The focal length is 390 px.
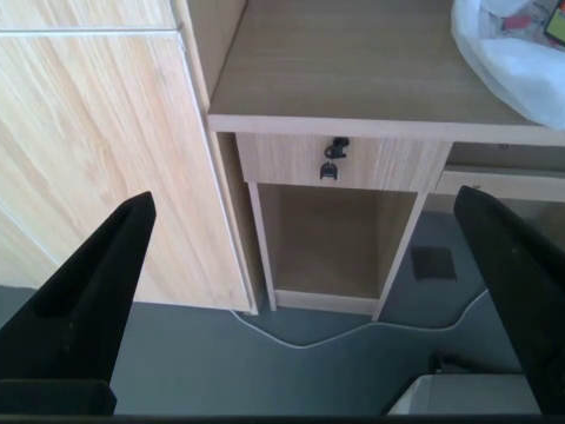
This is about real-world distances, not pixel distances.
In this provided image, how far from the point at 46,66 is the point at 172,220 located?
308 mm

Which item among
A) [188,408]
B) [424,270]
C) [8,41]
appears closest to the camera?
[8,41]

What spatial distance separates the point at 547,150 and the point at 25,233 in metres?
0.953

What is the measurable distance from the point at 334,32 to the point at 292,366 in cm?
77.4

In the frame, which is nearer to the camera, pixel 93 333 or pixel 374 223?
pixel 93 333

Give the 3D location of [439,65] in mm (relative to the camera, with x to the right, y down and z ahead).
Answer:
(229, -213, 573)

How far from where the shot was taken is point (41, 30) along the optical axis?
419 mm

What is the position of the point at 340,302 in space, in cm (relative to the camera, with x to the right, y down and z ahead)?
(14.9, 23.3, 99.5)

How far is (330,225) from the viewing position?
3.615ft

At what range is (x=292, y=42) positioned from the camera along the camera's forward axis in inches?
23.75

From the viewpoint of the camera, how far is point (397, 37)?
0.612m

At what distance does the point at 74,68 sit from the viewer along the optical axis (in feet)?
1.485

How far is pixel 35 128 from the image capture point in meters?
0.531

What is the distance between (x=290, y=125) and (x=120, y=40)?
22.5 centimetres

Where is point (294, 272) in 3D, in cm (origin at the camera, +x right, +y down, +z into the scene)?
(3.1, 16.0, 101.1)

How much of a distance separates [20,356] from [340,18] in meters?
0.685

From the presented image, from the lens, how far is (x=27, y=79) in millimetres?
470

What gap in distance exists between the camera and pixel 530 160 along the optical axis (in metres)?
0.604

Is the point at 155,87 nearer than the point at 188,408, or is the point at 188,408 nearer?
the point at 155,87

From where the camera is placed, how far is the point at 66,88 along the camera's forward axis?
0.476m

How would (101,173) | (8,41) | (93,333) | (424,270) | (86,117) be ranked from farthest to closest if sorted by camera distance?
1. (424,270)
2. (101,173)
3. (86,117)
4. (8,41)
5. (93,333)

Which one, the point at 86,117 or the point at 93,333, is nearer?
the point at 93,333

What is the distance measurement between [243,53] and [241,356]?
2.435 feet
